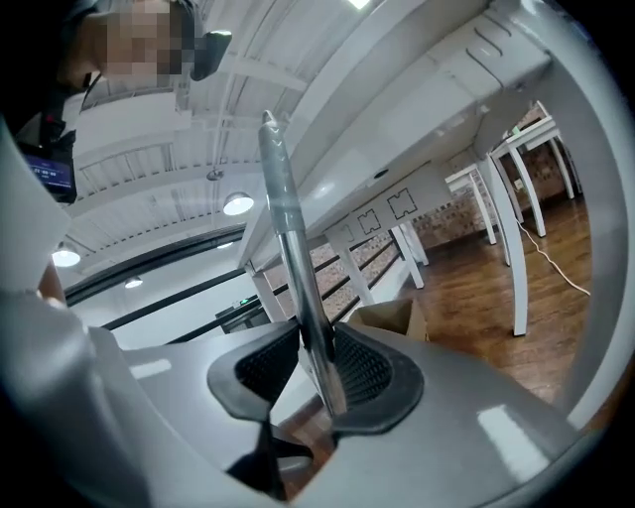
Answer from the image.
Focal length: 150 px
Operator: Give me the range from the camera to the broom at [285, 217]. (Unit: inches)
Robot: 3.9 in
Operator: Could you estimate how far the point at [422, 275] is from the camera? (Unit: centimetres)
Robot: 123.1 cm
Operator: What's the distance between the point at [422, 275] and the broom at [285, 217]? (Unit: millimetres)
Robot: 1535 mm
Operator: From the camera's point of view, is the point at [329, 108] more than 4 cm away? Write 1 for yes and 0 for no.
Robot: 1
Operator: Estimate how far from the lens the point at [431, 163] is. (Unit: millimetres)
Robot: 290 mm
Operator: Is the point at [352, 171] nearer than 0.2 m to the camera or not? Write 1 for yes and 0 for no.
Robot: 1
